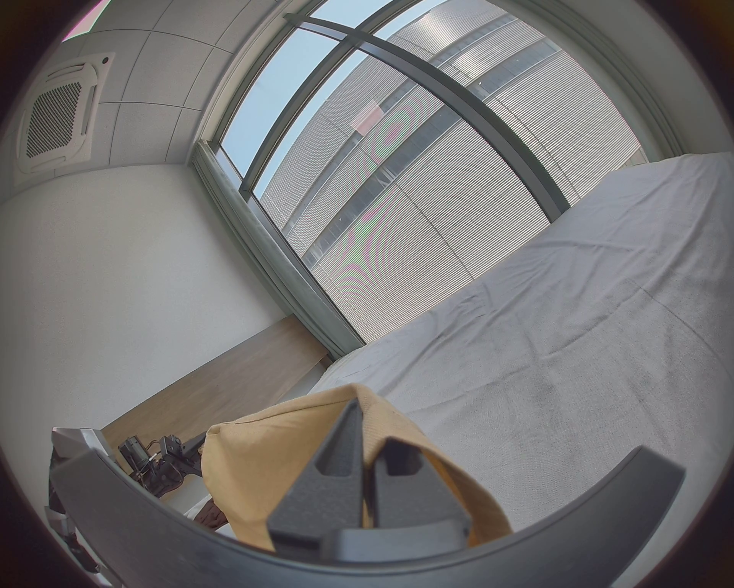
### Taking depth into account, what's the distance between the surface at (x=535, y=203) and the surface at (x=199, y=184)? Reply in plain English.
I get 271.5 cm.

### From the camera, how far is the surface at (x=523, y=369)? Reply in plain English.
Around 25.0 cm.

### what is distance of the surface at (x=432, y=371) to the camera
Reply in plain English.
45.4 cm.

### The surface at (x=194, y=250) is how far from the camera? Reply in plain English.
About 115.8 cm from the camera.

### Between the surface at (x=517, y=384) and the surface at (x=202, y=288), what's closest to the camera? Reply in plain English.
The nearer one is the surface at (x=517, y=384).

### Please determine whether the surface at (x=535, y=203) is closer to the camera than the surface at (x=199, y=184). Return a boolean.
true

